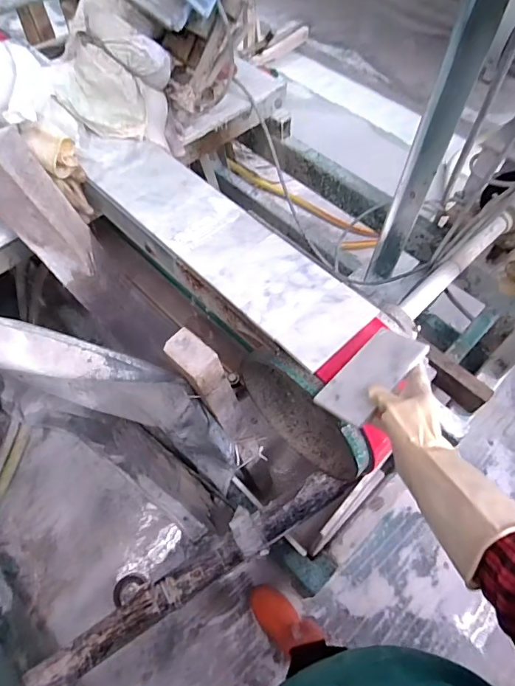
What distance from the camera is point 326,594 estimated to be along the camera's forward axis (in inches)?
45.60

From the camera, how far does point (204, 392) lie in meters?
0.672

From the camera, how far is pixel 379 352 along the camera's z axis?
59.2cm

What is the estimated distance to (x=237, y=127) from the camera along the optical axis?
1197 mm

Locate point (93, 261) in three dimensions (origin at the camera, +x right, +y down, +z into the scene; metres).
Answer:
(-0.325, -0.162, 0.866)

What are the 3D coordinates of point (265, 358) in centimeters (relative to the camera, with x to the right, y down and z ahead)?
(1.2, 2.5, 67.6)

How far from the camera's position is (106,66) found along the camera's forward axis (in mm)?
802

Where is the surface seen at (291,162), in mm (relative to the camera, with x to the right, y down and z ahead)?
(104, -545, 1319)

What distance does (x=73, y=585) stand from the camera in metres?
1.172

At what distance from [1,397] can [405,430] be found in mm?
1326

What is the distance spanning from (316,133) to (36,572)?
7.278ft

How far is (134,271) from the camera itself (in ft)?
3.505

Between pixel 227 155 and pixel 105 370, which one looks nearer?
pixel 105 370

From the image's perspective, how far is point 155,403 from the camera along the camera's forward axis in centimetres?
87.1

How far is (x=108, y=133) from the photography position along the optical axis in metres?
0.851

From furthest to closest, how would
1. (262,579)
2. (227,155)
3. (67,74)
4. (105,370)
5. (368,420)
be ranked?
(227,155) > (262,579) > (67,74) > (105,370) > (368,420)

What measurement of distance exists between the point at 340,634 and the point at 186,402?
0.802 m

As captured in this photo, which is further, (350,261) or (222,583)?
(350,261)

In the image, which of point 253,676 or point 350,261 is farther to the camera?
point 350,261

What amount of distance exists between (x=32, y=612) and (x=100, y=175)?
3.608 feet

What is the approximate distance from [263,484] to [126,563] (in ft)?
1.421

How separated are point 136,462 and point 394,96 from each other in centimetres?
208.8

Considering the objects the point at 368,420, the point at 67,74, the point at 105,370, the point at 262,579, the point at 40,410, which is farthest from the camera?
the point at 40,410
